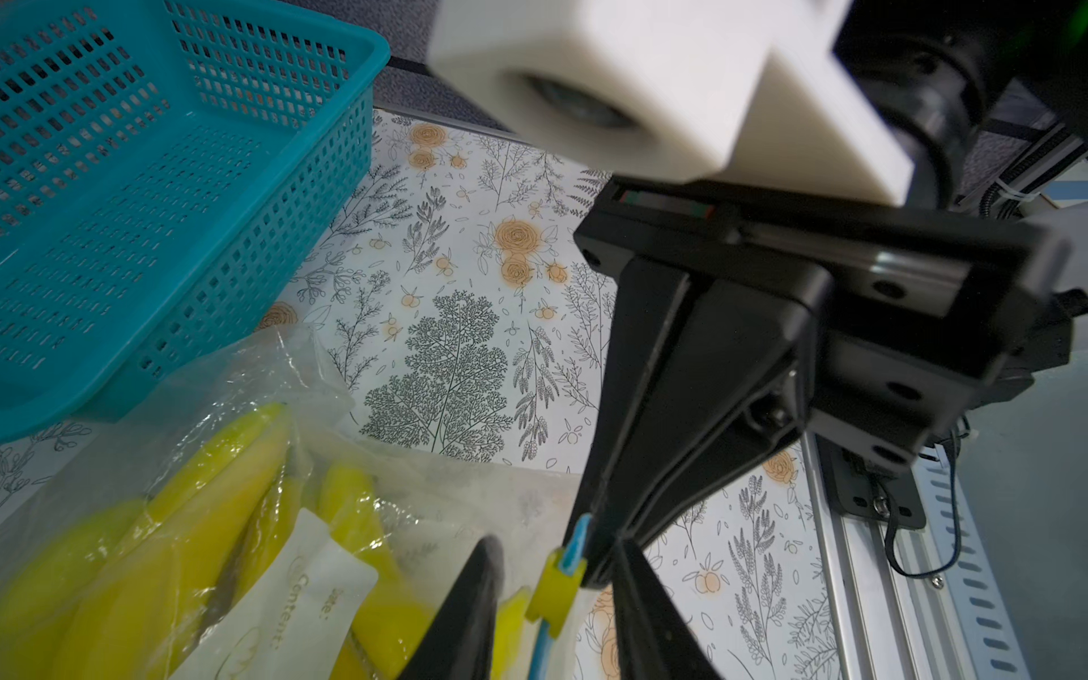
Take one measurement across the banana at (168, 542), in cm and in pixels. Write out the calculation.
True span ≈ 4.2 cm
Edges: (134, 525), (221, 569)
Span in the image = √((221 − 134)² + (569 − 525)²) = 97 px
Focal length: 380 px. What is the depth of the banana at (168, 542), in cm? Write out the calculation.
Distance = focal length × true span / span in the image = 380 × 4.2 / 97 = 16.5 cm
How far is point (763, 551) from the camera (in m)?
0.27
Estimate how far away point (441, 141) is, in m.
0.43
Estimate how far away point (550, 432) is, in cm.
28.9
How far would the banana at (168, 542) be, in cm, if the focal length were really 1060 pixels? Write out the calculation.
Distance = focal length × true span / span in the image = 1060 × 4.2 / 97 = 45.9 cm
